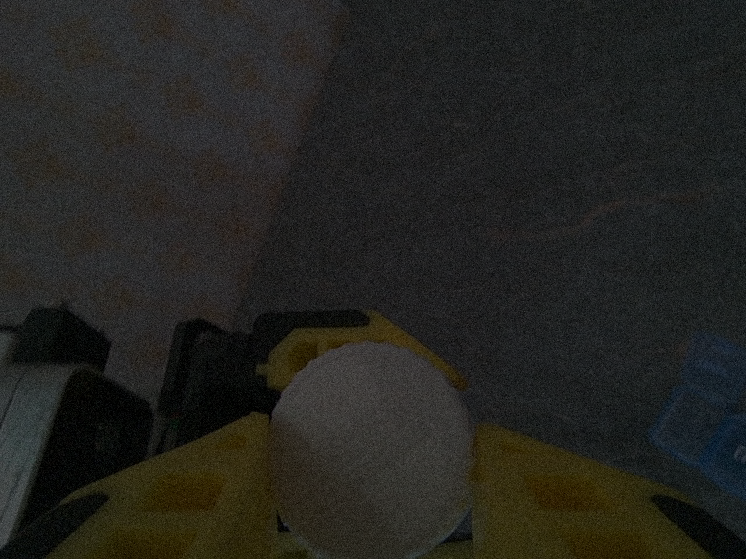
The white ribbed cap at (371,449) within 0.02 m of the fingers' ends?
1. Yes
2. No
1.
